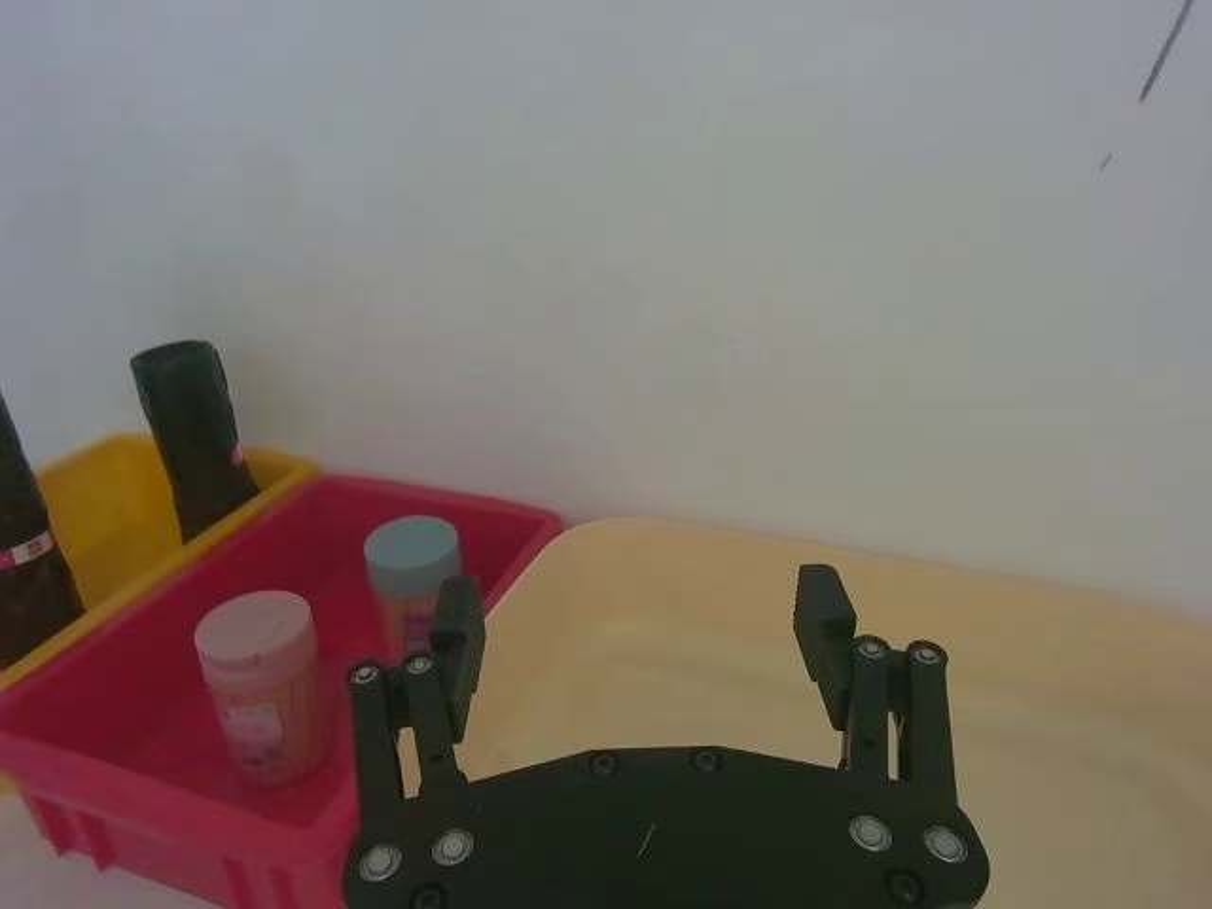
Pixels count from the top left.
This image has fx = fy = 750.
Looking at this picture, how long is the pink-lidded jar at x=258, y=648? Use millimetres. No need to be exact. 90 mm
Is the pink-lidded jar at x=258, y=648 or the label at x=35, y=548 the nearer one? the pink-lidded jar
